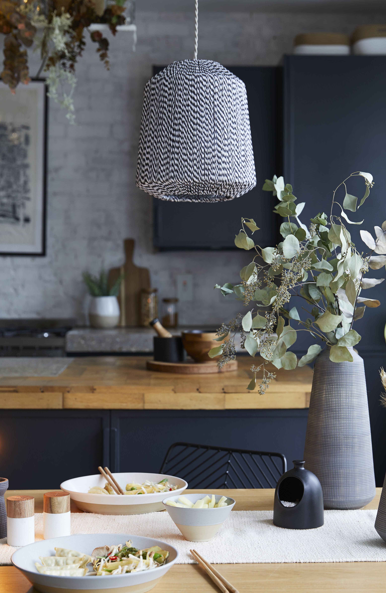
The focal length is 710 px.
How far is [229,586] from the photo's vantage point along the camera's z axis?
1.16m

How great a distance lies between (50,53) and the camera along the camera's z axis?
4114mm

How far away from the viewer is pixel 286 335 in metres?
1.55

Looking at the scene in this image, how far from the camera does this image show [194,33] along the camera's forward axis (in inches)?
196

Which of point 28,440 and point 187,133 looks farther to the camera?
point 28,440

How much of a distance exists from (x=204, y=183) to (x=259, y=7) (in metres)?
3.23

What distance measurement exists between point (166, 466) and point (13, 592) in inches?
56.3

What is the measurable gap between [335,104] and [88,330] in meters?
1.99

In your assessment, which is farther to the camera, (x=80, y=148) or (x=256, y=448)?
(x=80, y=148)

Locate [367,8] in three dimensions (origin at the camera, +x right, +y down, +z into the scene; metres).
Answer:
(1.16, -1.92, 4.77)

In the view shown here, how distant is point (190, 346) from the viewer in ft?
9.61

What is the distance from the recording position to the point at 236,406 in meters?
2.55

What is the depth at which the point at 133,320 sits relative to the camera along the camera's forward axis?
4.84m

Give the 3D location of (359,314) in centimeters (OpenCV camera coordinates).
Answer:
(38, 4, 161)

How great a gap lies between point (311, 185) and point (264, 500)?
9.01 ft

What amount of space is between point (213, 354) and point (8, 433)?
130 centimetres

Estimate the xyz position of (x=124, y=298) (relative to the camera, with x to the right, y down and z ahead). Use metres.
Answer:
(-0.47, 0.01, 4.84)

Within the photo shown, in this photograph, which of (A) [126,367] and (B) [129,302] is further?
(B) [129,302]

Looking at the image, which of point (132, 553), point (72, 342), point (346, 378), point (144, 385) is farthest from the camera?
point (72, 342)

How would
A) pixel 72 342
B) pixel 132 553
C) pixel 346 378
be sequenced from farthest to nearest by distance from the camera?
pixel 72 342 → pixel 346 378 → pixel 132 553

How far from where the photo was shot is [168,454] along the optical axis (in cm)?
208

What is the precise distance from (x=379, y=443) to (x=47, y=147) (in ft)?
9.40

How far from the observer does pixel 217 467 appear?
8.99 ft
